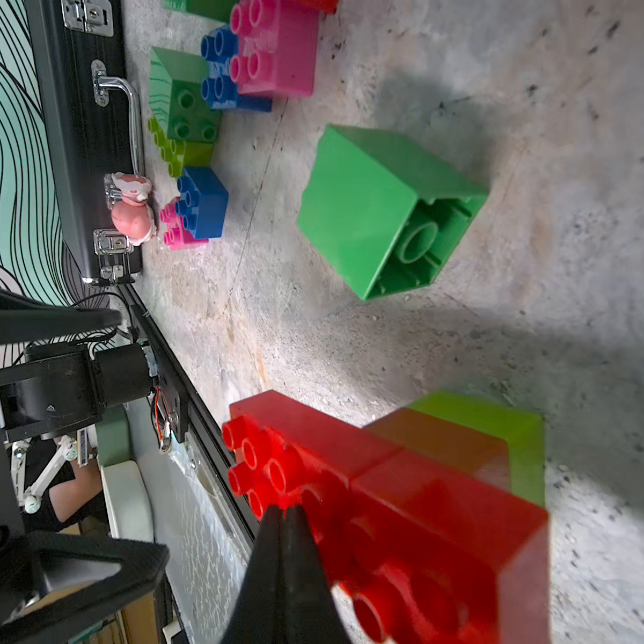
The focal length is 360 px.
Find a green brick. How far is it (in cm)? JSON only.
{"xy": [391, 206], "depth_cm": 8.9}
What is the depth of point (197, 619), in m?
0.51
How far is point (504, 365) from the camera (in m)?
0.10
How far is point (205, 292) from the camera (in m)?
0.28
